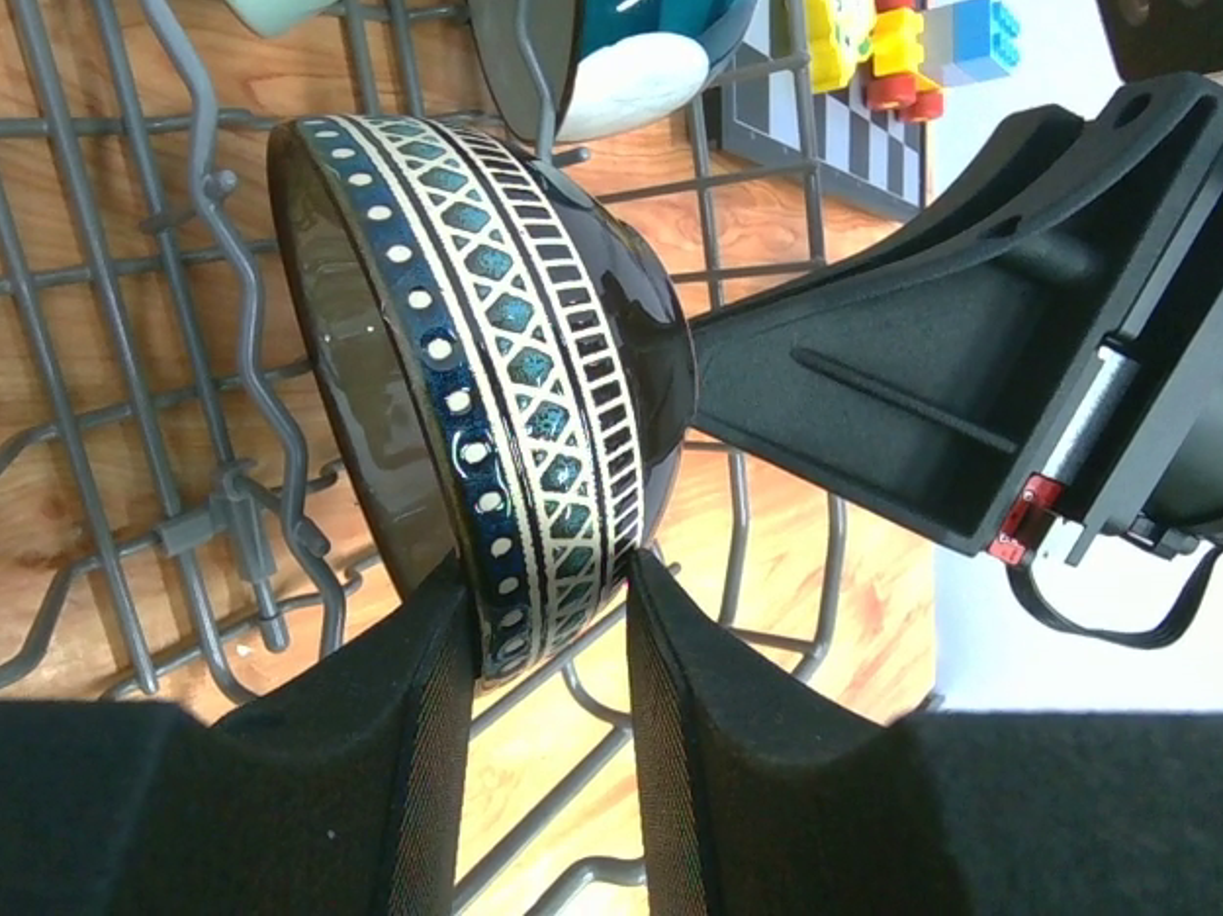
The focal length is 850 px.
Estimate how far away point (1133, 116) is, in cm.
16.4
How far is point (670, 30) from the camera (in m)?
0.178
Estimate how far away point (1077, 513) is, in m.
0.169
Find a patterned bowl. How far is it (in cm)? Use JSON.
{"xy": [496, 337], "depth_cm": 11.3}
